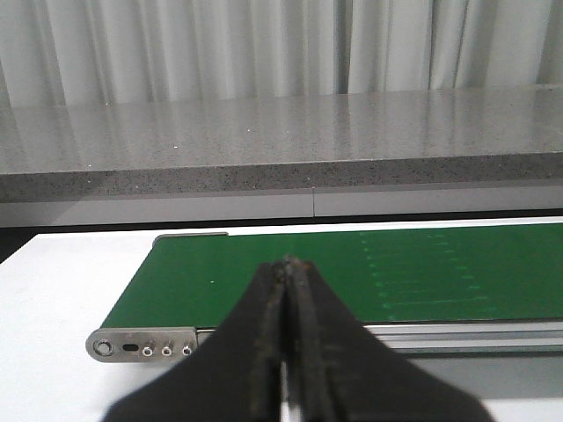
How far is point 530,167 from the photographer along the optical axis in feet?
1.920

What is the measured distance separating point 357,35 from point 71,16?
728 mm

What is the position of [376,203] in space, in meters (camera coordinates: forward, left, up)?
(0.623, -0.136, -0.017)

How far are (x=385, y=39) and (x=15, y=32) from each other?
95.5cm

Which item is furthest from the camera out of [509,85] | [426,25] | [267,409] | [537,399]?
[509,85]

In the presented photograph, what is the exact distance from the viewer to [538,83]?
3.905 ft

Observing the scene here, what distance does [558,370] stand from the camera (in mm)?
345

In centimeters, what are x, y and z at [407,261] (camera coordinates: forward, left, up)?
(38.7, -11.2, -6.3)

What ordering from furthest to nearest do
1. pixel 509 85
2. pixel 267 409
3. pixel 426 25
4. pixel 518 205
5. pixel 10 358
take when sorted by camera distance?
pixel 509 85 → pixel 426 25 → pixel 518 205 → pixel 10 358 → pixel 267 409

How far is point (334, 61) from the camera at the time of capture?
1161 mm

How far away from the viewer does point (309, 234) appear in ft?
1.475

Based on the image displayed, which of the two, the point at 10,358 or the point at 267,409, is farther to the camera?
the point at 10,358

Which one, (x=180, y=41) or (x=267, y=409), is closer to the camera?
(x=267, y=409)

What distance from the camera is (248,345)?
0.075 meters

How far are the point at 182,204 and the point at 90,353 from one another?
32.9cm

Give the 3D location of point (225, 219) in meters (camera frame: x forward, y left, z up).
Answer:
(0.642, 0.084, -0.041)

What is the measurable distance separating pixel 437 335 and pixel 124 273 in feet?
1.219

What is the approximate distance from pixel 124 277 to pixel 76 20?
33.65 inches

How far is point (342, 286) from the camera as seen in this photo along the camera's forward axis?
357mm

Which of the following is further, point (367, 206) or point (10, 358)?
point (367, 206)

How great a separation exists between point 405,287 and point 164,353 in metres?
0.191

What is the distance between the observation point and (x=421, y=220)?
63.1 cm

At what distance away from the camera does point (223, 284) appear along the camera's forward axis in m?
0.369
